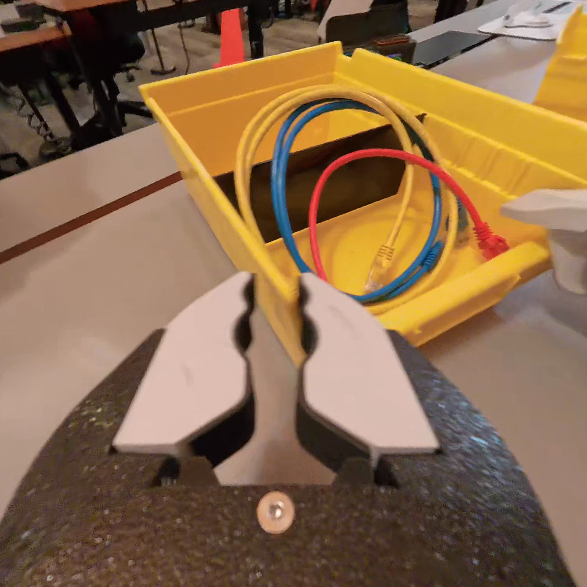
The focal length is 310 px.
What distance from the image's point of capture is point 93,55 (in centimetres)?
137.8

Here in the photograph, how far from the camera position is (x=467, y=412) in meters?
0.071

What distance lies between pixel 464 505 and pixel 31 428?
9.37 inches

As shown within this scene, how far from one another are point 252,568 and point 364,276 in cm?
22.2

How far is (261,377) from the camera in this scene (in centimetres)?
20.1

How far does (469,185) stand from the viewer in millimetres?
257

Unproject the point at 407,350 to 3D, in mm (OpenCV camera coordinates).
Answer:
(32, 16, 87)

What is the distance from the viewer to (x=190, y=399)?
2.74 inches

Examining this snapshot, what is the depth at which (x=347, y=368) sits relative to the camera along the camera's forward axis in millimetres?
80

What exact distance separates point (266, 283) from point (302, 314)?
4.1cm

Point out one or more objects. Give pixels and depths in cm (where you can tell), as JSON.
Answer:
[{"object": "yellow bin", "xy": [486, 127], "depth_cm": 23.7}, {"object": "black divider", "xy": [308, 182]}]

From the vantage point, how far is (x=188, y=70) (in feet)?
10.114

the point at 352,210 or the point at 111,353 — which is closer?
the point at 111,353

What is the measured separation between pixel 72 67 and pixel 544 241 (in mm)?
2100

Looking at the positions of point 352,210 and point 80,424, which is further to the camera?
point 352,210

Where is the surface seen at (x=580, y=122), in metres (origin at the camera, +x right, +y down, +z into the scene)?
(0.169, -0.100, 0.194)

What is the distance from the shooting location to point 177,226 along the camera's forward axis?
310 millimetres

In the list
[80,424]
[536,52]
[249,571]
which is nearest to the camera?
[249,571]
